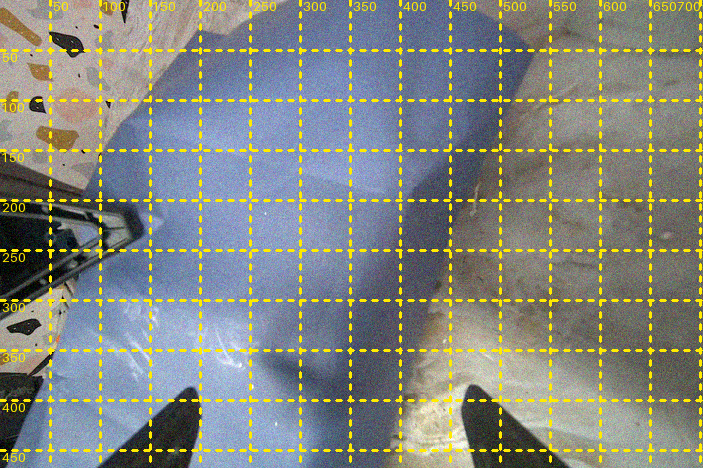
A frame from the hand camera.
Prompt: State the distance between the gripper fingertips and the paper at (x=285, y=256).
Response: Measured from the fingertips, the paper at (x=285, y=256) is 2.0 in away.

